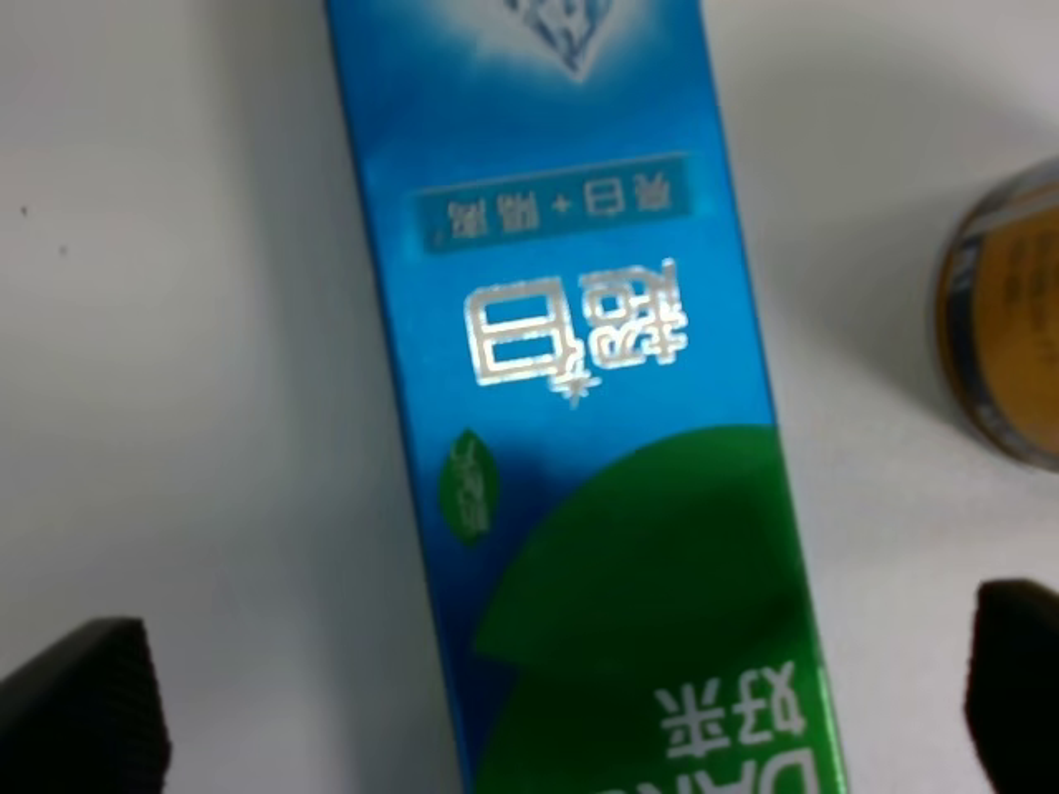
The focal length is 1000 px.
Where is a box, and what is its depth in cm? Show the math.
Pixel: (579, 430)
Edge pixels: (403, 429), (764, 365)
Size in the image = √((764 − 403)² + (429 − 365)²) = 367 px
Physical size ≈ 5.3 cm
Depth = focal length × physical size ÷ size in the image = 1000 × 5.3 ÷ 367 = 14.4 cm
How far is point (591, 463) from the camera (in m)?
0.144
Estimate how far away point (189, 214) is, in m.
0.180
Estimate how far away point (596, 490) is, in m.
0.144
